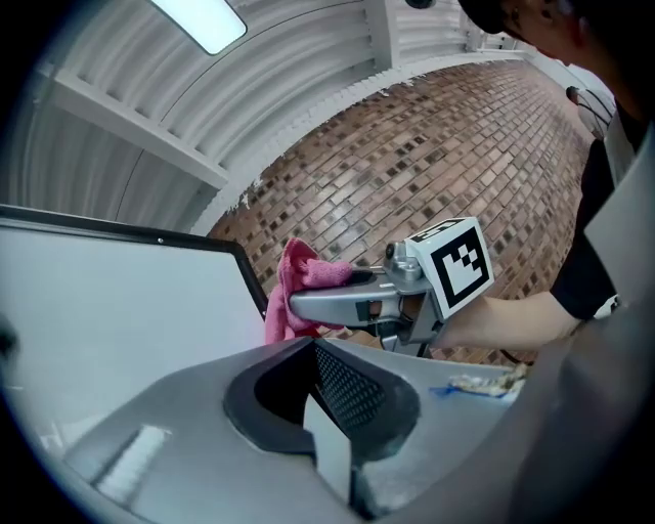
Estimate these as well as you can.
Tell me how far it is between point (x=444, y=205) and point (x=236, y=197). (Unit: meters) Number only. 1.122
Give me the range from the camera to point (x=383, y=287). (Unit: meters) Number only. 0.141
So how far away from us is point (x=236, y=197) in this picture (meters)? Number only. 0.849
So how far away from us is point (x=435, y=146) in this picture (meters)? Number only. 0.556
